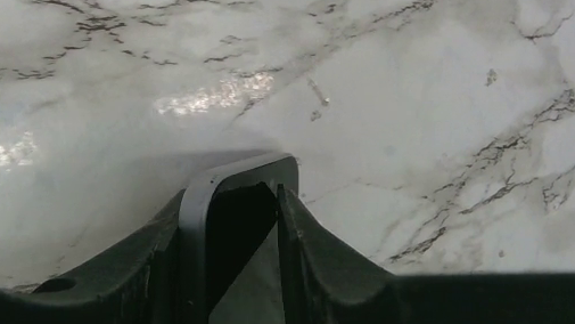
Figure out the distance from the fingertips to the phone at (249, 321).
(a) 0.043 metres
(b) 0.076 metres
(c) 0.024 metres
a

